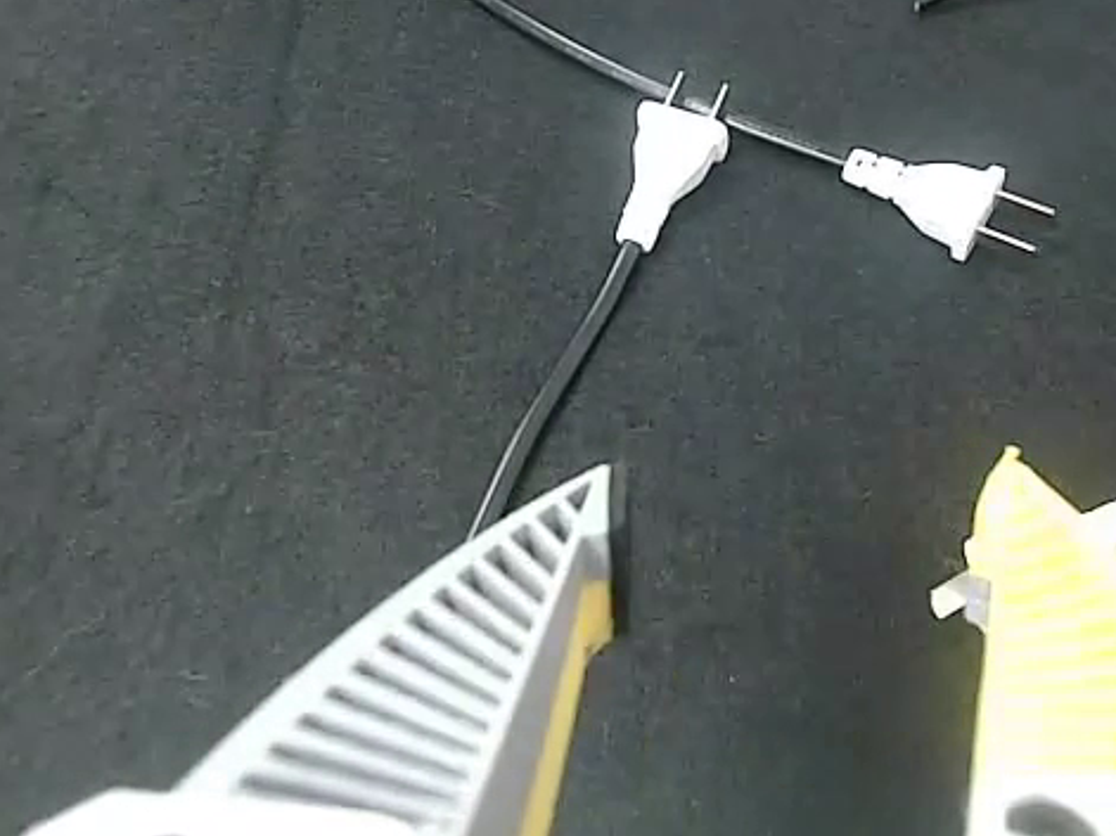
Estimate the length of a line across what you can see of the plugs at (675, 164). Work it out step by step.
Physical span ≈ 2.0 cm
Endpoints: (632, 157), (709, 170)
Span in pixels = √((709 − 632)² + (170 − 157)²) = 78 px
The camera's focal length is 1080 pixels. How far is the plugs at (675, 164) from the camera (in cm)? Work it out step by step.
Distance from the camera = focal length × physical span ÷ span in pixels = 1080 × 2.0 ÷ 78 = 27.7 cm
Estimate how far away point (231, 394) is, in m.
0.24
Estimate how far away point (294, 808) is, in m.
0.07
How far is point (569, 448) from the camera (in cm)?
23.7
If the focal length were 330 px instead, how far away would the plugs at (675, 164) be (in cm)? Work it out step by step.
Distance from the camera = focal length × physical span ÷ span in pixels = 330 × 2.0 ÷ 78 = 8.5 cm
